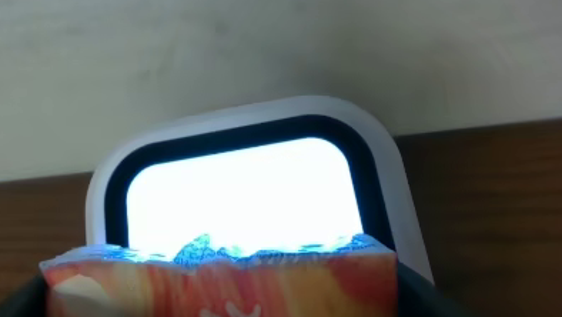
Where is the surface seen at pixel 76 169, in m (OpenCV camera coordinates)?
(-0.106, 0.006, 0.229)

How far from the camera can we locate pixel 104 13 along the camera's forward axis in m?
0.15

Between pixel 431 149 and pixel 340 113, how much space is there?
0.10 m

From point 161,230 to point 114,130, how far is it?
0.10 m

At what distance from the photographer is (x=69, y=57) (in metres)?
0.17

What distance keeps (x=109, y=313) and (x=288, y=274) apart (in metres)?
0.03

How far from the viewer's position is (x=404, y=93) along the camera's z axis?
200mm

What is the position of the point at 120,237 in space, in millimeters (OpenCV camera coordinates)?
(-43, 21, 120)

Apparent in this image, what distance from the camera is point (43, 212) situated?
0.22 meters

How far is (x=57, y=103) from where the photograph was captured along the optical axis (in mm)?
187

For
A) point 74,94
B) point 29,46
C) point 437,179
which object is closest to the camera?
point 29,46

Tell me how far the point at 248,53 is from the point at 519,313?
13.4 cm

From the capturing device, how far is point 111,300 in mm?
77

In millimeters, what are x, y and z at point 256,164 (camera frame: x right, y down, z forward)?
(-7, 2, 127)

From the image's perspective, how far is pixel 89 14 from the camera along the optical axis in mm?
151

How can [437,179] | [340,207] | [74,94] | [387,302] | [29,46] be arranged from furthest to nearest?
1. [437,179]
2. [74,94]
3. [29,46]
4. [340,207]
5. [387,302]

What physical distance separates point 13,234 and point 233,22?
0.16 meters

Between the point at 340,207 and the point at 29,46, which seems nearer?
the point at 340,207

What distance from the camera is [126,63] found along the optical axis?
17.1 cm

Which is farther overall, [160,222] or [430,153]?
[430,153]

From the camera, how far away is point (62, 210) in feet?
0.73

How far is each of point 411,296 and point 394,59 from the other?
0.377 ft

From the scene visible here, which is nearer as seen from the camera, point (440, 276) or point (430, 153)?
point (440, 276)
